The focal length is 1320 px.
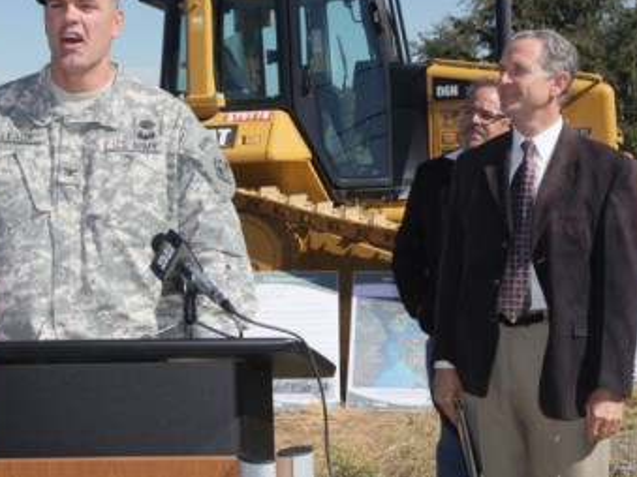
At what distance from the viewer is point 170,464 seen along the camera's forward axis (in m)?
2.46

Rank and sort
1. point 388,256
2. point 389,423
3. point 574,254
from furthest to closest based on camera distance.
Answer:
1. point 388,256
2. point 389,423
3. point 574,254

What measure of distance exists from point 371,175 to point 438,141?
2.11 ft

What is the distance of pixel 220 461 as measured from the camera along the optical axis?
2.46 m

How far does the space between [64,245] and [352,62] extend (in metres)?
7.92

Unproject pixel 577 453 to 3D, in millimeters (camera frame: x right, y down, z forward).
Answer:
(768, 637, 3889)

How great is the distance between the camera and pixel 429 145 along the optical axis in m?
11.0

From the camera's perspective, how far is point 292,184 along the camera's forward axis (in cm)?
1051

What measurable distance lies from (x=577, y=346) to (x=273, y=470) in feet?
5.17

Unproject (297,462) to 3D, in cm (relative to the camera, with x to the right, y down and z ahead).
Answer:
(-4, 42, 248)

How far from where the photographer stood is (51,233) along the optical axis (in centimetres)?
299

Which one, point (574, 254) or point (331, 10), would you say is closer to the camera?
point (574, 254)

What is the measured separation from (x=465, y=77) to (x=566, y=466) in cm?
737

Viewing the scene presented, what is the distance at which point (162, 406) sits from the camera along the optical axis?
2.52 meters

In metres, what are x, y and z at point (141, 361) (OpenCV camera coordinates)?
(-0.34, 0.24, 2.52)

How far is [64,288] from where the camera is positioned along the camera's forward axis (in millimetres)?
2978

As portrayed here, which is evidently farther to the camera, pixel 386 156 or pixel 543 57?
pixel 386 156

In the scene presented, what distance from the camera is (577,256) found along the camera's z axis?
3801 millimetres

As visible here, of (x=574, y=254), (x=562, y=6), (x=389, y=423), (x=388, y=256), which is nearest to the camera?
(x=574, y=254)

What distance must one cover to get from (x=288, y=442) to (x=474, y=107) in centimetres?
346

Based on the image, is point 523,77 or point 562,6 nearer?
point 523,77

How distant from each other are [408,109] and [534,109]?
23.1 ft

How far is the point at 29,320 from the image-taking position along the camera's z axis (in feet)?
9.85
